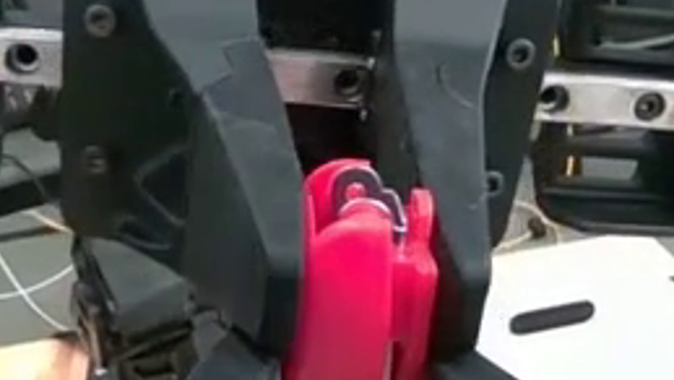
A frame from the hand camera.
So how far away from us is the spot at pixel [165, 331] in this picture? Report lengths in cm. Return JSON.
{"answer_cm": 49.7}
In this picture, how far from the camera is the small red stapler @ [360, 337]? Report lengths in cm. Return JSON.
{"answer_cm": 9.1}
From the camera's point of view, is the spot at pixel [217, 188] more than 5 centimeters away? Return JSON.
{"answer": true}
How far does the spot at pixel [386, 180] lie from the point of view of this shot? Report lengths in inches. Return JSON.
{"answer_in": 4.7}
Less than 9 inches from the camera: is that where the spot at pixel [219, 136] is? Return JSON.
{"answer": true}
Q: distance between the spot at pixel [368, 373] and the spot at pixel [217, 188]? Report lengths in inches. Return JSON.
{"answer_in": 1.3}
